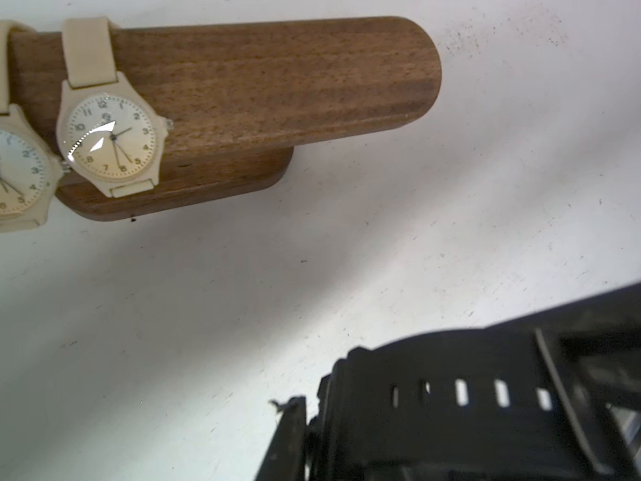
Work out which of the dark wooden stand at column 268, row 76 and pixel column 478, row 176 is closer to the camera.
The dark wooden stand at column 268, row 76 is in front.

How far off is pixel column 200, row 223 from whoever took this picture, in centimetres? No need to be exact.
Looks like 21 cm.

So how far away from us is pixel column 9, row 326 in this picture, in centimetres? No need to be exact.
The camera is 18 cm from pixel column 9, row 326.

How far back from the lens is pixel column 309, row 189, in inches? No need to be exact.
The camera is 9 in from pixel column 309, row 189.

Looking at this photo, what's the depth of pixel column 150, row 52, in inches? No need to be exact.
5 in from the camera.

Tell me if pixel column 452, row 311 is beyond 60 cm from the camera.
No

